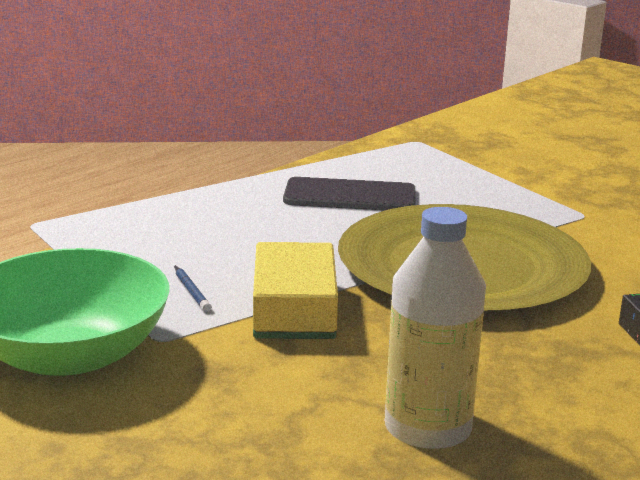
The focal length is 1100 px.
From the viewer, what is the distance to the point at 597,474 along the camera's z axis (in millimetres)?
751

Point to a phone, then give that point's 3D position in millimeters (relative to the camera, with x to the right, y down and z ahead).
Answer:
[348,193], at (31, -50, 1187)

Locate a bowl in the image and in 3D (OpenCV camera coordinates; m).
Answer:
[76,308], at (-0.205, 0.058, 0.926)

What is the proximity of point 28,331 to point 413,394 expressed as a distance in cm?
33.5

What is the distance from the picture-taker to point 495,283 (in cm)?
100.5

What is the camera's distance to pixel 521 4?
3.720m

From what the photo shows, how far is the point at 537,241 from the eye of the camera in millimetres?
1078

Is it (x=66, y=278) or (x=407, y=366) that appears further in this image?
(x=66, y=278)

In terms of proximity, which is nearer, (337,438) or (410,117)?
(337,438)

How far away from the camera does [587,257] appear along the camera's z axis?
1036mm

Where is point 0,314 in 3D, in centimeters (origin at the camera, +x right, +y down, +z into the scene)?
(-26.0, 6.1, 89.3)

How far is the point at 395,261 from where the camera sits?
104.2cm

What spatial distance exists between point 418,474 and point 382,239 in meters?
0.367

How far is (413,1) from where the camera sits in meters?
3.713

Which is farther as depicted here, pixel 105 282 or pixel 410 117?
pixel 410 117

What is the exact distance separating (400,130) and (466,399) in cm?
69.8

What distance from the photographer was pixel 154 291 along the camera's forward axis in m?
0.899

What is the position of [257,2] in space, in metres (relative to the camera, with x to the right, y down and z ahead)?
(-0.208, -0.792, 3.664)

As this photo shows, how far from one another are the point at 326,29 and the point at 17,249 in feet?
4.393
